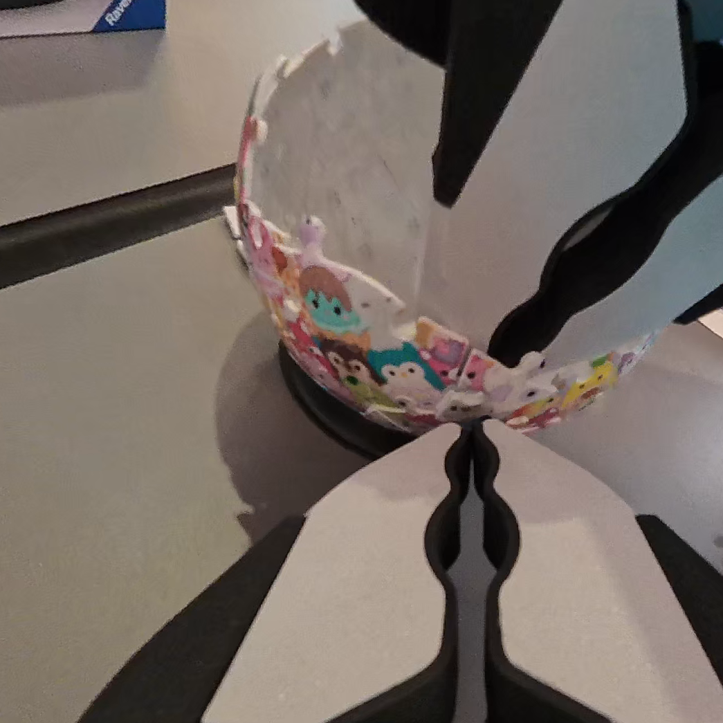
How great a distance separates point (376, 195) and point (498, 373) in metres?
0.11

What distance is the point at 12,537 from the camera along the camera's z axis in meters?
0.15

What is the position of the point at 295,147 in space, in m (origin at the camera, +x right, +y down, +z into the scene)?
(-0.017, -0.061, 0.190)

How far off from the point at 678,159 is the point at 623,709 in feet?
0.29

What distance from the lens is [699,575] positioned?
0.229 ft

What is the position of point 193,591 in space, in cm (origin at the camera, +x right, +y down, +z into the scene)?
(-4.4, 6.3, 15.3)

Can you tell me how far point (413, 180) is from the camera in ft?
0.71

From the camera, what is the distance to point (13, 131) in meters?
0.25

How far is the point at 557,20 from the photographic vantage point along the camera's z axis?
0.08m

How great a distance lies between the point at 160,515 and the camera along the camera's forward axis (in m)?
0.17

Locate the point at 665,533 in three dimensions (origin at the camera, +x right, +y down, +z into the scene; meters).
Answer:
(0.049, 0.027, 0.079)

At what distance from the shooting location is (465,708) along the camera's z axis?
14.4 cm

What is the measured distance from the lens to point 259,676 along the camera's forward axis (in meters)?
0.07

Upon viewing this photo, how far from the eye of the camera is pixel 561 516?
87mm
